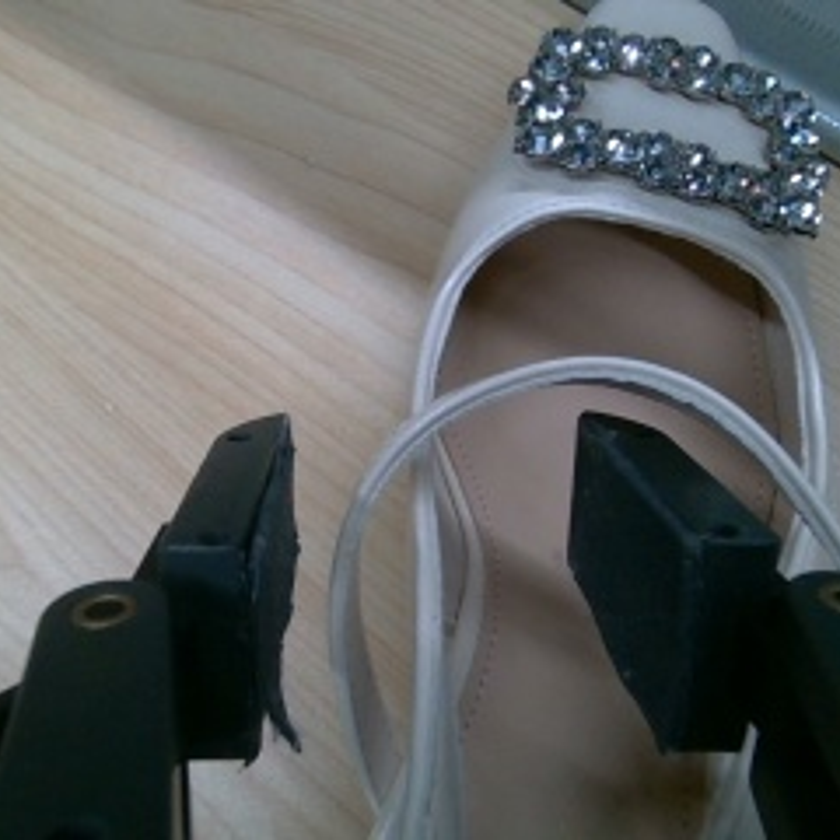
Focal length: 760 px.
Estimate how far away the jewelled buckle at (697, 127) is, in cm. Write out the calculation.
Physical size ≈ 5.6 cm
Edge pixels: (528, 77), (827, 166)
Apparent size = √((827 − 528)² + (166 − 77)²) = 312 px
Depth = focal length × physical size ÷ apparent size = 760 × 5.6 ÷ 312 = 13.6 cm
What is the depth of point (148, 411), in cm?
17.1
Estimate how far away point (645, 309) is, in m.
0.171
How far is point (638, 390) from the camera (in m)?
0.165
